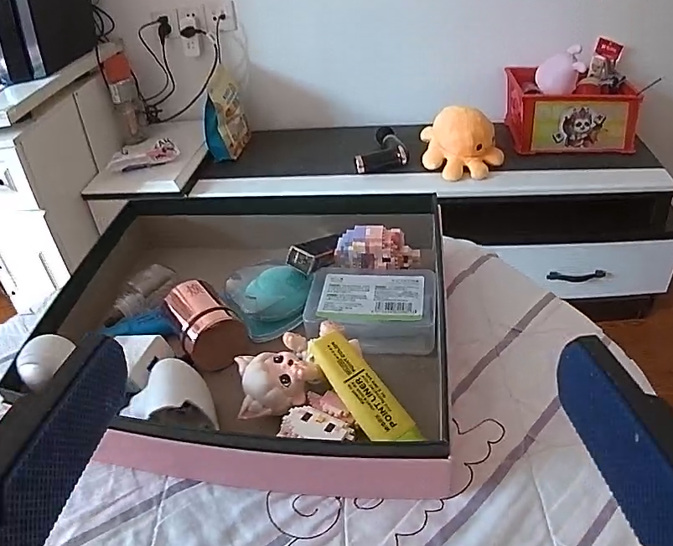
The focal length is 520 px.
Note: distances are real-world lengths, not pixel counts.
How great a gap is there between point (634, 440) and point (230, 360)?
0.301 m

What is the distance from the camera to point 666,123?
129.9cm

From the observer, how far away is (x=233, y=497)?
283 millimetres

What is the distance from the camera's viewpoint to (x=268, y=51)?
1.313 m

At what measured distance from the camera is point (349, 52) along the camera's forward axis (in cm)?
129.2

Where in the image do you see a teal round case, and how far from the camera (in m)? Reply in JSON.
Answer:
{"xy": [275, 291], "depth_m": 0.372}

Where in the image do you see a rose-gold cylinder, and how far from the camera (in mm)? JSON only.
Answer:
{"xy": [206, 321], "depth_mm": 335}

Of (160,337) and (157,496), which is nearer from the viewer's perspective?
(157,496)

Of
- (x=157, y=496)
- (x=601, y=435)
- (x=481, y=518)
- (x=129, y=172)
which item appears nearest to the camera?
(x=601, y=435)

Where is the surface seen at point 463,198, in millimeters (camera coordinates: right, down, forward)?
(275, -157, 1090)

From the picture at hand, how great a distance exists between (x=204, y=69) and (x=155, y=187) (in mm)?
409

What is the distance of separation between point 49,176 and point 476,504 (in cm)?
116.9

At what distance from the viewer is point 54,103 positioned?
1.074m

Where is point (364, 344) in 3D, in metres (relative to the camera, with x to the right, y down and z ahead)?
(0.019, 0.049, 0.352)

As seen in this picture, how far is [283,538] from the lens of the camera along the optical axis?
0.857 ft

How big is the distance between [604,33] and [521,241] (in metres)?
0.651

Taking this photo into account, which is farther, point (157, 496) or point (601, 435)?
point (157, 496)

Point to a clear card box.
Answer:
(375,301)

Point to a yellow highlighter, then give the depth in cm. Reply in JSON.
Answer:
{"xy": [365, 392], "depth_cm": 28.8}

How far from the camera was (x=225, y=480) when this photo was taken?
0.283 m

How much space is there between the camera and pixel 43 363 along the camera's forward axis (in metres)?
0.292

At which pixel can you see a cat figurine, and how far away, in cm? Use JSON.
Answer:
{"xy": [271, 379], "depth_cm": 30.4}
